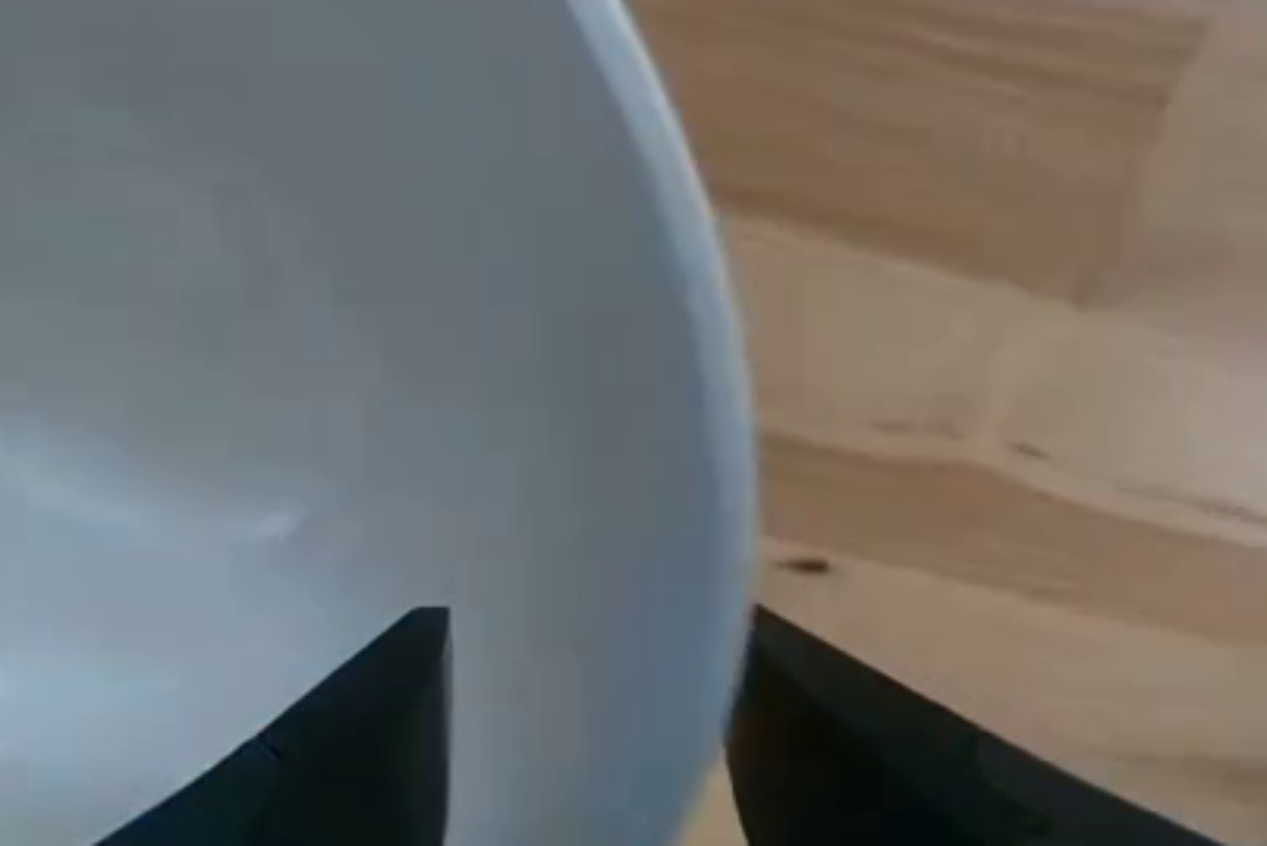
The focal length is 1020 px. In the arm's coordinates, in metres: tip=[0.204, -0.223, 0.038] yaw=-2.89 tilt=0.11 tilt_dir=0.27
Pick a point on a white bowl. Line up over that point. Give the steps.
White bowl: pixel (108, 309)
Where the gripper would land: (606, 476)
Offset right in the image ≈ -0.069 m
Offset up in the image ≈ 0.027 m
Image right, in the arm's axes = (cos(yaw), sin(yaw)) = (cos(-2.89), sin(-2.89)) = (-0.969, -0.249)
Image up, in the arm's axes = (-sin(yaw), cos(yaw)) = (0.249, -0.969)
Move = offset right × image right + offset up × image up = -0.069 × (-0.969, -0.249) + 0.027 × (0.249, -0.969) = (0.074, -0.009) m
New position = tip + move = (0.204, -0.223) + (0.074, -0.009) = (0.278, -0.232) m
Length of the move = √(0.074² + (-0.009)²) = 0.075 m
Lined up already (within 0.02 m)? 0.075 ≥ 0.02, so no
